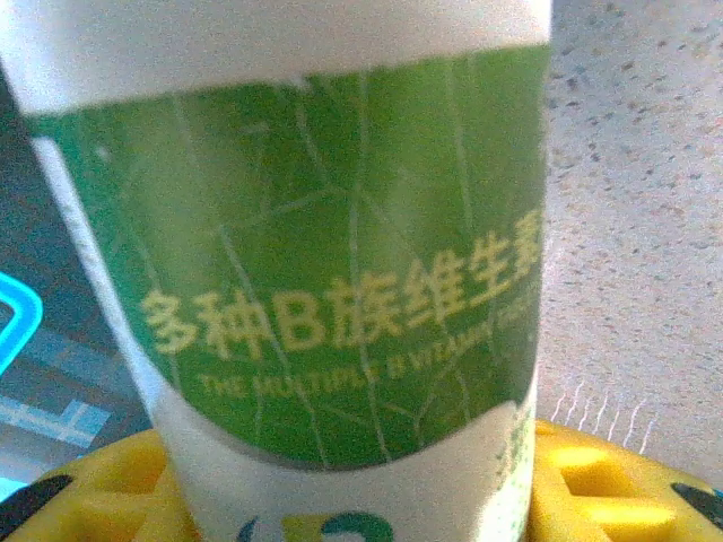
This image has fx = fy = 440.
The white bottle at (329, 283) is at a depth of 4 cm.
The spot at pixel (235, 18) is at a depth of 3 cm.
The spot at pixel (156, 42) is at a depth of 3 cm.
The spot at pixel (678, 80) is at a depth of 9 cm.
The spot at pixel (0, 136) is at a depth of 32 cm.
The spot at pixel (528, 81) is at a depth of 4 cm.
